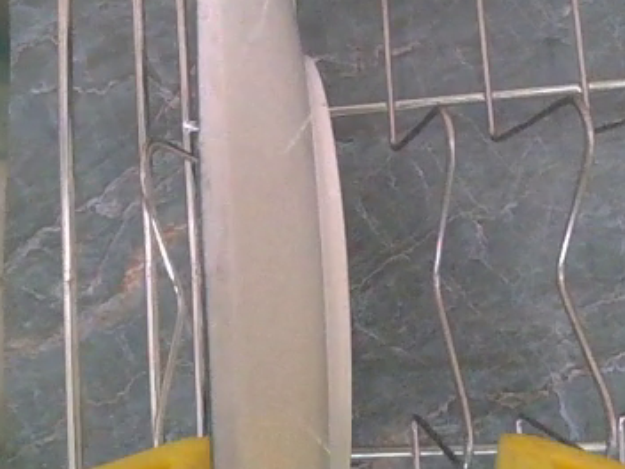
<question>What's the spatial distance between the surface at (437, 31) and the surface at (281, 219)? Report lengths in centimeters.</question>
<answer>18.3 centimetres.</answer>
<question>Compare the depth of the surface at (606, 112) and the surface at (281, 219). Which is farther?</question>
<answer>The surface at (606, 112).</answer>
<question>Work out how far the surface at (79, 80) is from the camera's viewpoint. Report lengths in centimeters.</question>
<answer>27.2 centimetres.</answer>
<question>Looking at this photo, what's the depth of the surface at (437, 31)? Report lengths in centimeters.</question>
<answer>24.3 centimetres.</answer>
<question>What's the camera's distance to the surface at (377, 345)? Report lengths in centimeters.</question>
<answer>24.4 centimetres.</answer>
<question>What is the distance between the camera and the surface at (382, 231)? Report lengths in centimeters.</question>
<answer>24.5 centimetres.</answer>
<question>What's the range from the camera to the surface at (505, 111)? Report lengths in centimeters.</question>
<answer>23.7 centimetres.</answer>
